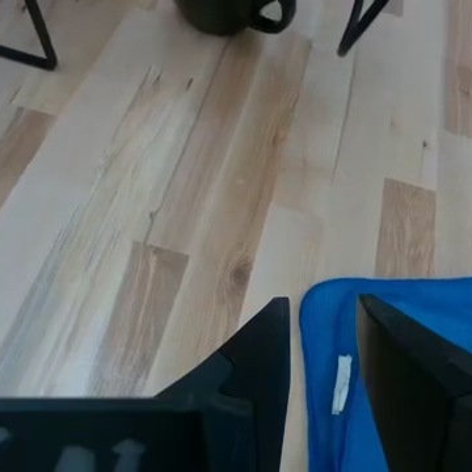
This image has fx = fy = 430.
**Compared with the jaws, is the blue cloth at <459, 319> on the left or the right?**
right

**How far in the gripper's pointing direction does the blue cloth at <459, 319> lie beyond the fingertips (cm)? Digits only.**
16.7

**From the gripper's perspective, how far above or below its aim is the blue cloth at <459, 319> (cm)?**
down 10.0

